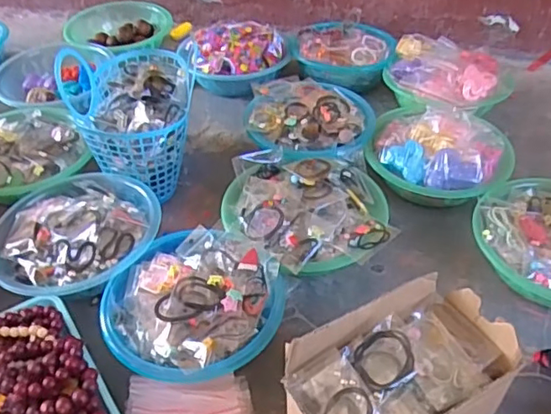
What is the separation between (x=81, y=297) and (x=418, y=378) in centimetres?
46.5

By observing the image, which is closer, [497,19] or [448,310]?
[448,310]

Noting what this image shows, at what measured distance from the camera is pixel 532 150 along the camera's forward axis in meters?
1.061

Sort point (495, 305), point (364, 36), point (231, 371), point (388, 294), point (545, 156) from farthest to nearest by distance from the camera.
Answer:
point (364, 36) > point (545, 156) > point (495, 305) > point (231, 371) > point (388, 294)

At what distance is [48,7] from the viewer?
1.488 meters

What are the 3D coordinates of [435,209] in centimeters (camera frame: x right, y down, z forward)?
(26.0, 0.5, 93.1)

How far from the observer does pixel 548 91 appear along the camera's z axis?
1.187 m

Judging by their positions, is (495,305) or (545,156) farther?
(545,156)

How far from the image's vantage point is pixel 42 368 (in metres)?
0.627

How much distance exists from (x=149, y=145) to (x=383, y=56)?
57.2 centimetres

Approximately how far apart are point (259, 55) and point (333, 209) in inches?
18.34

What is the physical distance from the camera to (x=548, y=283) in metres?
0.742

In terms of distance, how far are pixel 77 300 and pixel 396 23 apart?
0.931 metres

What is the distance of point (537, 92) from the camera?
1.181 metres

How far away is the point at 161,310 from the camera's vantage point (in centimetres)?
70.4

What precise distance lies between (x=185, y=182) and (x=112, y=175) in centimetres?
14.1

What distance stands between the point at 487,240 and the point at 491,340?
244mm

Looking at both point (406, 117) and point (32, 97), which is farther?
point (32, 97)

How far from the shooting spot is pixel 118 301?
0.707m

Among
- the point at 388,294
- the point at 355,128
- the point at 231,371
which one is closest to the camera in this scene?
the point at 388,294

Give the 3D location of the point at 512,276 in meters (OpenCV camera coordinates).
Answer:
(0.319, 0.093, 0.770)

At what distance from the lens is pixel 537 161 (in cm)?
103.4

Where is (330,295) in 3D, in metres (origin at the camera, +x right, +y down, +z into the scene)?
(0.078, 0.126, 0.817)
